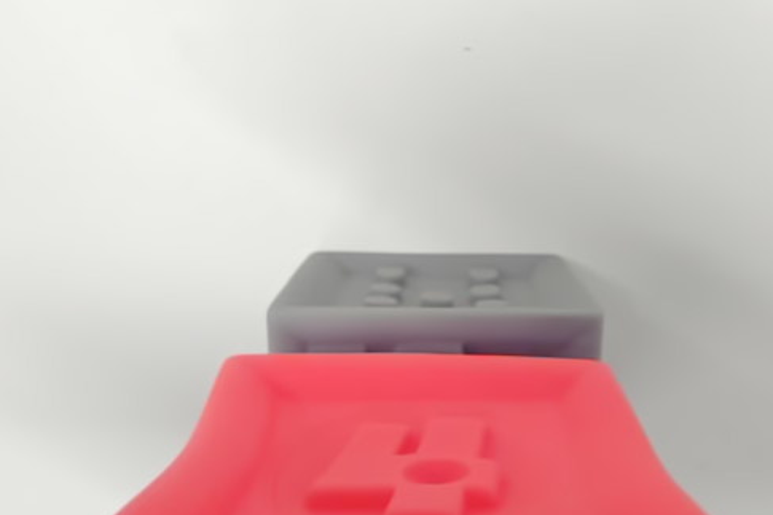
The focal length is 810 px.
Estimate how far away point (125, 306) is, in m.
0.18
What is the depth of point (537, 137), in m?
0.17
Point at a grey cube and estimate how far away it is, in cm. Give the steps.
Location: (346, 300)
Endpoints: (275, 300), (598, 307)
Span in pixels = sqrt((598 - 275)**2 + (307 - 300)**2) = 323 px
True span ~ 5.4 cm
Distance from the camera = focal length * true span / span in pixels = 810 * 5.4 / 323 = 13.5 cm
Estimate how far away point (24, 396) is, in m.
0.19
